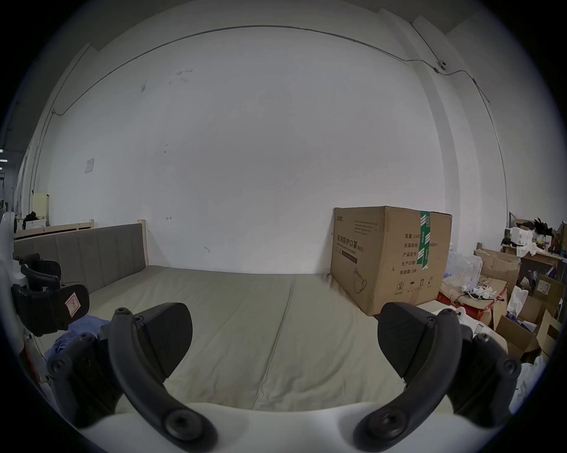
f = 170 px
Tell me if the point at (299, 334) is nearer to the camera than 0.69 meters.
Yes
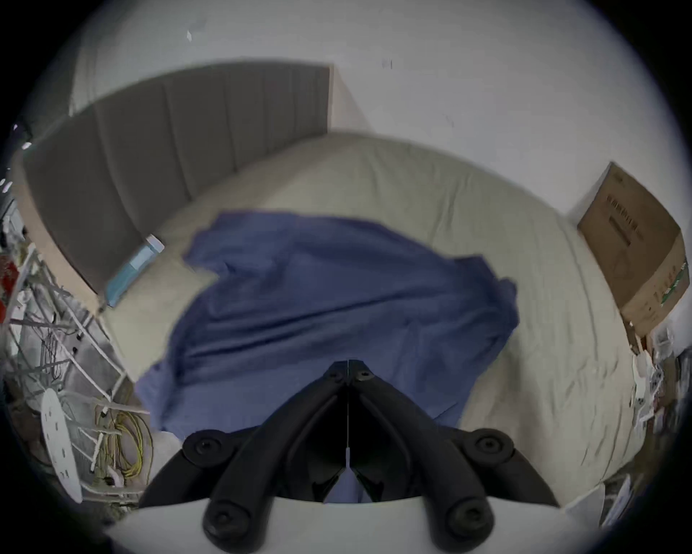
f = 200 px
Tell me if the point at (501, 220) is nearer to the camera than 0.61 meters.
Yes
